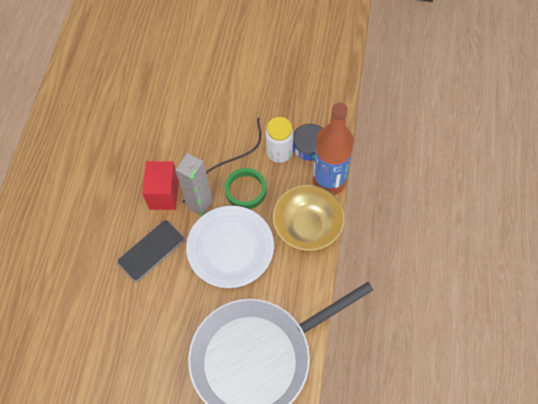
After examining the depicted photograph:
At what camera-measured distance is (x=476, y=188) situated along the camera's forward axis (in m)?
2.471

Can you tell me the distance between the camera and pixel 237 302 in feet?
4.351

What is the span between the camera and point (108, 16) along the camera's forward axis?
67.18 inches

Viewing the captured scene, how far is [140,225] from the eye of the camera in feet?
4.760

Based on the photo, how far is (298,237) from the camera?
4.677 ft

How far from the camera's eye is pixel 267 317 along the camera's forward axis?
134.5 centimetres

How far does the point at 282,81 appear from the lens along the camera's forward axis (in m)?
1.609

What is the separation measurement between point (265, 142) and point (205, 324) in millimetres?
465

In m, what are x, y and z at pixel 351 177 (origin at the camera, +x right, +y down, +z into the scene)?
(0.322, -0.096, 2.502)

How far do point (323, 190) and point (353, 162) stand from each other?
1.126 metres

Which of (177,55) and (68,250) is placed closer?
(68,250)

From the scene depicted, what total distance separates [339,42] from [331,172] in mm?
454

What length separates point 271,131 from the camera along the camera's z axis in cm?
141.5

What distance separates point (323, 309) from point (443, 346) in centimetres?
107.1

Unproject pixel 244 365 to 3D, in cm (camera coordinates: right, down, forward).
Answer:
(-5.0, 33.3, 131.1)

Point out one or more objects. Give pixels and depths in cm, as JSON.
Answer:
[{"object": "jar", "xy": [279, 139], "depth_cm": 141.3}]

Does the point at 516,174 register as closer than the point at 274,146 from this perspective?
No
